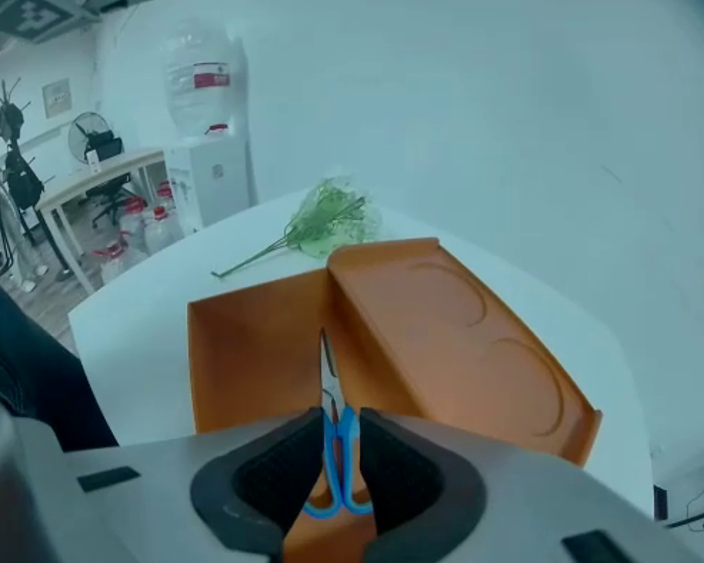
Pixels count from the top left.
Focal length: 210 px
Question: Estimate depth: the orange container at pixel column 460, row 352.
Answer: Close to 153 millimeters.

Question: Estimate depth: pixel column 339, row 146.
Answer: Close to 620 millimeters.

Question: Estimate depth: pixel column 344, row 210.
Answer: Close to 325 millimeters.

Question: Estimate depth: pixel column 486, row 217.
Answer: Close to 501 millimeters.

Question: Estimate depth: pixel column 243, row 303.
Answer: Close to 167 millimeters.

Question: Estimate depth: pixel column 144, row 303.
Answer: Close to 191 millimeters.

